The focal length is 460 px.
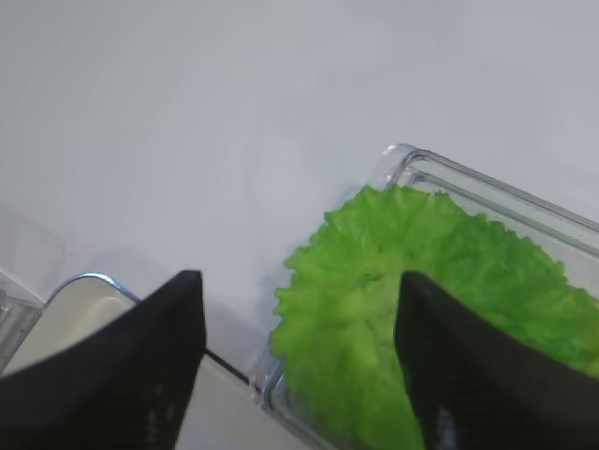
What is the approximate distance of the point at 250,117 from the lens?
32.8 cm

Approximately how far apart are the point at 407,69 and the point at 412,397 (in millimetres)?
248

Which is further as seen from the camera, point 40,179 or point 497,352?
point 40,179

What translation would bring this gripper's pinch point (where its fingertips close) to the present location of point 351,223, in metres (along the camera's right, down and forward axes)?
(0.022, -0.020, 0.075)

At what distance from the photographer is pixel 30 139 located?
37.5 cm

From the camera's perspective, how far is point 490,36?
0.302 m

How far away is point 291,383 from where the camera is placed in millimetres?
187

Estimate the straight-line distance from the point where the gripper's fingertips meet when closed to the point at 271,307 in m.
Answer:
0.158

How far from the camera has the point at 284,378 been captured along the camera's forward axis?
7.42 inches

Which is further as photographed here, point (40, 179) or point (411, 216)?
point (40, 179)

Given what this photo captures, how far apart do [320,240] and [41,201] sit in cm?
26.0

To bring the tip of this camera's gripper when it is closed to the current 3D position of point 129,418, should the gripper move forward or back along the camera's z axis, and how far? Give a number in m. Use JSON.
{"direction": "back", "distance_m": 0.048}

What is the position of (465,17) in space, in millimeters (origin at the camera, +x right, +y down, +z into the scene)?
(111, -131, 312)

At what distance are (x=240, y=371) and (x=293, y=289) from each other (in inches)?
4.07

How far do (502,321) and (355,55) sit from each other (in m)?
0.203

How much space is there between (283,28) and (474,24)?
5.37 inches

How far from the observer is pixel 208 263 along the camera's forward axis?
0.297 m

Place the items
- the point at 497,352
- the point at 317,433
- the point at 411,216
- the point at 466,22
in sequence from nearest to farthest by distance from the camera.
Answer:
the point at 497,352
the point at 317,433
the point at 411,216
the point at 466,22

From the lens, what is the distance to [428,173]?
22.1 cm

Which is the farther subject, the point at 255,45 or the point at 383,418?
the point at 255,45

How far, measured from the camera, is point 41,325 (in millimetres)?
288

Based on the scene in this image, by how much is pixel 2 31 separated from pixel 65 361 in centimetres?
47.6

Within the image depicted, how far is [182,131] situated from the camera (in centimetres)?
33.9

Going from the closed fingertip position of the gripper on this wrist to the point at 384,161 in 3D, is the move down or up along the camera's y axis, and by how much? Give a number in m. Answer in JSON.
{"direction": "up", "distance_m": 0.056}

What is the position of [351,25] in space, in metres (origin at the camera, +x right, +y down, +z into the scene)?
(0.036, -0.134, 0.334)

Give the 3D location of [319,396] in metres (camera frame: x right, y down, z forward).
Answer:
(0.007, 0.077, 0.192)

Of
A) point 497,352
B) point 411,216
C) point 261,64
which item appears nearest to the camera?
point 497,352
